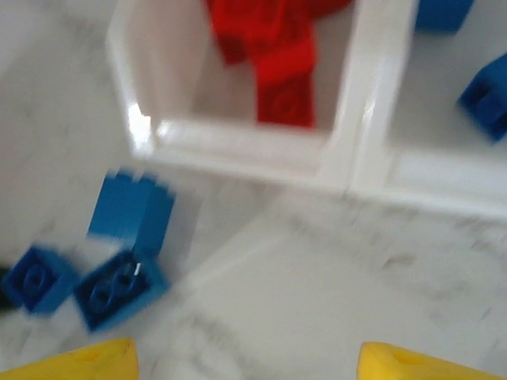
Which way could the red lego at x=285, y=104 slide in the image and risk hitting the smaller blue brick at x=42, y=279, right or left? Left.
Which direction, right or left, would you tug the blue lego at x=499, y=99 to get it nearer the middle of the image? Left.
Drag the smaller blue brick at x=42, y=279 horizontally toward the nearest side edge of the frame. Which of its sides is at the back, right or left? Right.
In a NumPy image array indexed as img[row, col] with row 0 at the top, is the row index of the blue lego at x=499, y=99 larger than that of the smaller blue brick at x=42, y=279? No.
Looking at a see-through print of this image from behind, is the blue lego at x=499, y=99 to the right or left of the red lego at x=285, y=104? Left.
